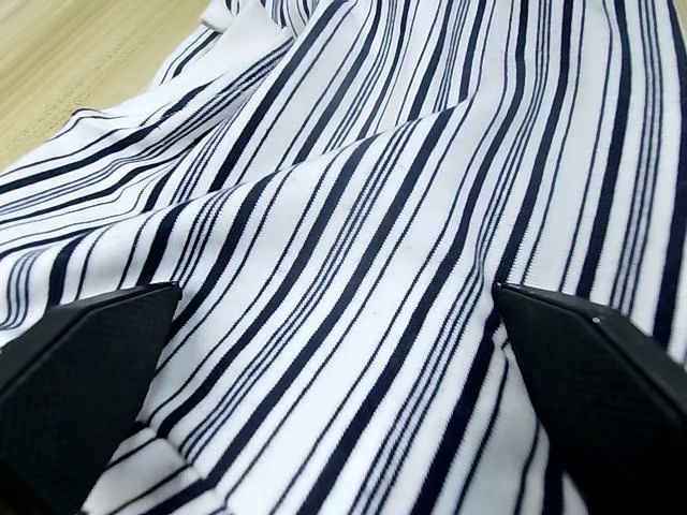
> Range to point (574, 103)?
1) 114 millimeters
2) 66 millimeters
1)
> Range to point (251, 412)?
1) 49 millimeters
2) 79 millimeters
2)
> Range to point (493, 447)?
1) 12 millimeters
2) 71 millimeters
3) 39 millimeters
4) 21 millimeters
2)
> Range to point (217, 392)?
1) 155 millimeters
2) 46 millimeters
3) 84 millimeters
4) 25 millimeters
3)
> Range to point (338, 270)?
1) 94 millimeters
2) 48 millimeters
1)
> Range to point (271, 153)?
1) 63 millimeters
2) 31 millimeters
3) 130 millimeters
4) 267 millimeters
3)
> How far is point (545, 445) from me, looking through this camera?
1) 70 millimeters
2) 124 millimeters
1)
